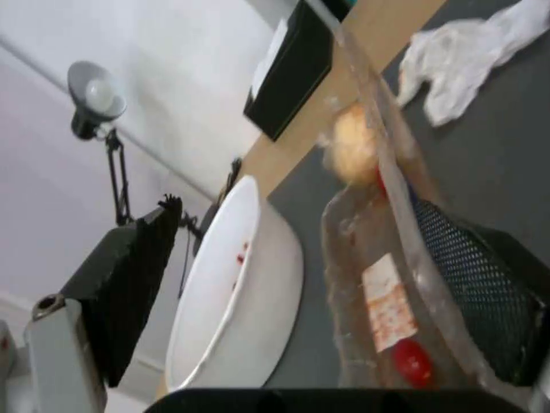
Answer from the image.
Range to the spot at (96, 146)? I need it in meters. A rough figure will do. Tell me briefly. It's 0.94 meters away.
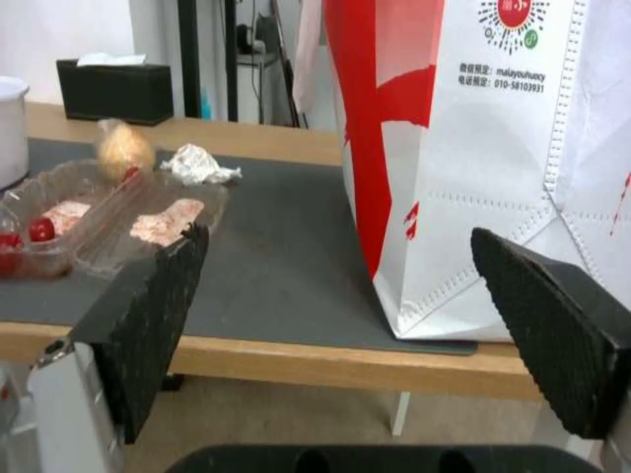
Range to the spot at (570, 363)? I need it in meters. A rough figure will do. Tell me briefly. It's 0.08 meters away.
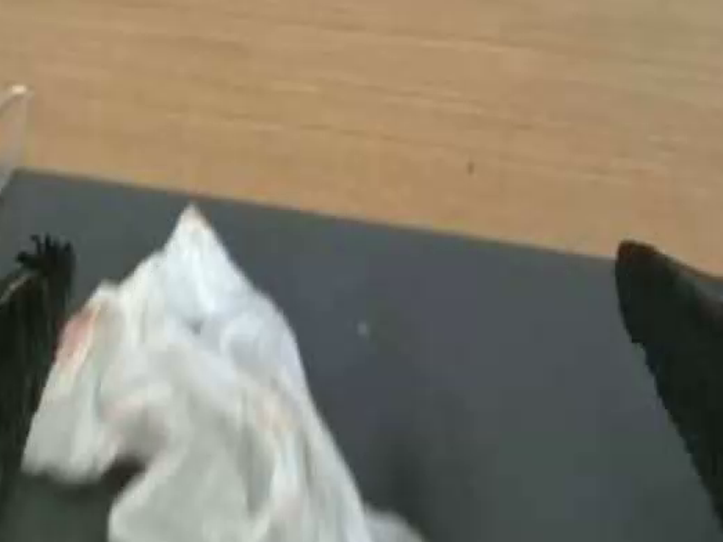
Range to the spot at (324, 197)? I need it in meters. A rough figure will do. Tell me briefly. It's 0.25 meters away.
